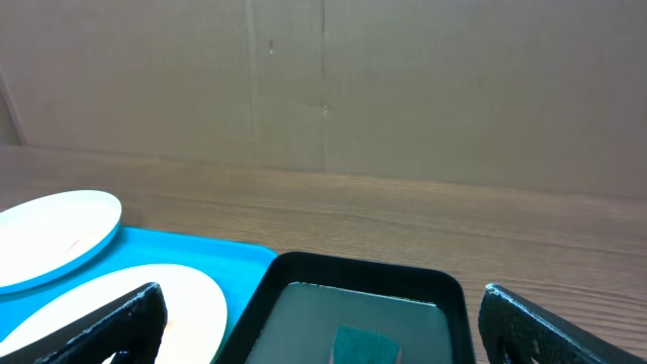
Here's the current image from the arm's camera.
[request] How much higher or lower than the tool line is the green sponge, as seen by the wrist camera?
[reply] 15.7 cm down
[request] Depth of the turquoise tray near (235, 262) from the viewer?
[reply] 40.2 cm
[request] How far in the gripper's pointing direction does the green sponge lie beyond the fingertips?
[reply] 11.0 cm
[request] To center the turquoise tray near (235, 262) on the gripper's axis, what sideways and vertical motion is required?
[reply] 10.7 cm left and 18.7 cm down
